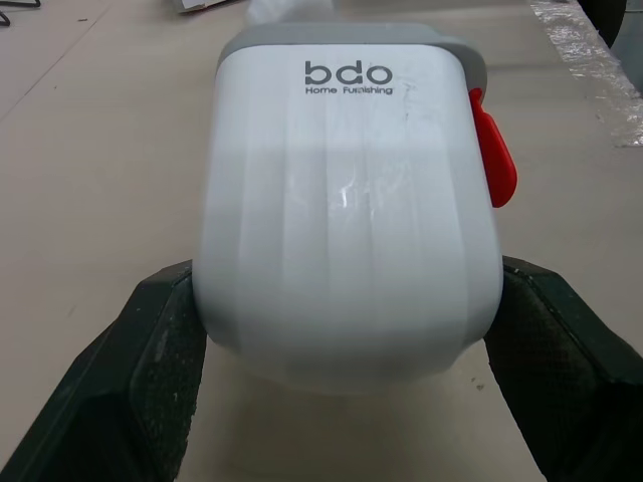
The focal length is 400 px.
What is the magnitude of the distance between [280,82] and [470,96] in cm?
5.1

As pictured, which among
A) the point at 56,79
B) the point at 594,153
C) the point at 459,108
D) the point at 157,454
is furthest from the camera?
the point at 56,79

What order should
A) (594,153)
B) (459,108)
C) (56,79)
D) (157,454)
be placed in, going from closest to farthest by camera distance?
(157,454), (459,108), (594,153), (56,79)

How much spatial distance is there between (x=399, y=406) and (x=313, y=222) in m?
0.063

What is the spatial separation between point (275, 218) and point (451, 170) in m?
0.036

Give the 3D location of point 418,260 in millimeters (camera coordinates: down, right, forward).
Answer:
(3, 17, 69)

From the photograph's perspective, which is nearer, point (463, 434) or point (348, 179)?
point (348, 179)

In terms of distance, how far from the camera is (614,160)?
0.176 meters

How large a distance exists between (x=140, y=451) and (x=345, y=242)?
4.6cm

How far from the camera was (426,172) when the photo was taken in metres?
0.077

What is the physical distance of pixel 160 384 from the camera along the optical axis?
6.4 cm

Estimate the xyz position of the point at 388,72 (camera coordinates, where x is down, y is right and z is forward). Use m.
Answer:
(-0.038, 0.015, 0.089)

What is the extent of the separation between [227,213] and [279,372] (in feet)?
0.101

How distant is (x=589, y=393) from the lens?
5.8cm

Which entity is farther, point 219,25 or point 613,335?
point 219,25

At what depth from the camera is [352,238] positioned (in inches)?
2.77

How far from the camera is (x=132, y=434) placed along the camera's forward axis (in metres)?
0.057

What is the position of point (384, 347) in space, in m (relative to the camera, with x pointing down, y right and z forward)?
(0.018, 0.011, 0.067)

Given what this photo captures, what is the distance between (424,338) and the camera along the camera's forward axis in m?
0.068

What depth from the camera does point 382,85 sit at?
8.7 centimetres

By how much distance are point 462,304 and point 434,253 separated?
1.0 centimetres

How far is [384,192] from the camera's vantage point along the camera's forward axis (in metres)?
0.074
